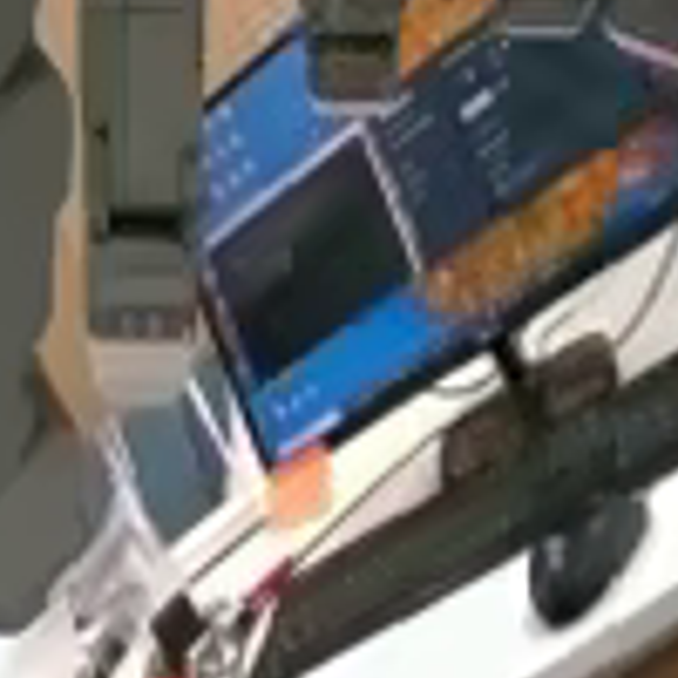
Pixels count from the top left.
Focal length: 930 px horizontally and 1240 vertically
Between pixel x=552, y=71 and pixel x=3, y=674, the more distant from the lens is pixel x=3, y=674.
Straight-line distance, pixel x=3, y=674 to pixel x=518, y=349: 27 inches.
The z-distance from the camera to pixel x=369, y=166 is 39 inches.
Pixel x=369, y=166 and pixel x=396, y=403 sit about 8 inches from each other.
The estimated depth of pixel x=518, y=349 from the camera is 41 inches.
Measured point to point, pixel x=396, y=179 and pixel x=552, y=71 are 7 inches apart.
